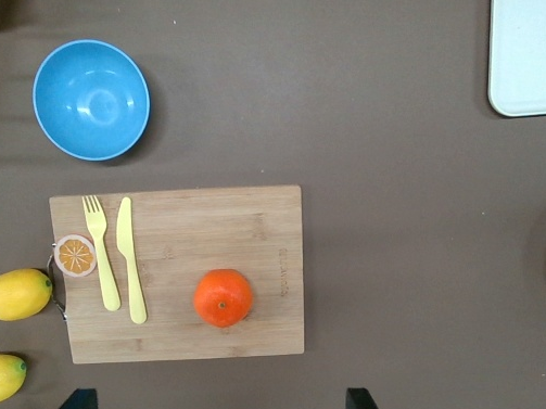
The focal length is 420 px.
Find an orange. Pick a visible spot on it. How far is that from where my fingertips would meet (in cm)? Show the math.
Where the fingertips would meet: at (223, 397), depth ≈ 16.4 cm
Orange: at (223, 298), depth ≈ 51.8 cm
Ahead = object depth − fingertip depth = 51.8 − 16.4 = 35.4 cm
Right of the fingertips ≈ -2.3 cm
Down from the fingertips ≈ 1.1 cm
Straight-line distance = √(ahead² + right² + down²) = √(35.4² + (-2.3)² + 1.1²) = 35.5 cm
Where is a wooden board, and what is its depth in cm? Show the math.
Position in the image: (194, 231)
Edges: (64, 280), (301, 269)
Apparent size = √((301 − 64)² + (280 − 269)²) = 237 px
True size ≈ 32.1 cm
Distance from the camera = focal length × true size / apparent size = 420 × 32.1 / 237 = 56.9 cm
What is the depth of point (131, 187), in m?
0.56
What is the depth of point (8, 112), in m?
0.53
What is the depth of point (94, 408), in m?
0.15
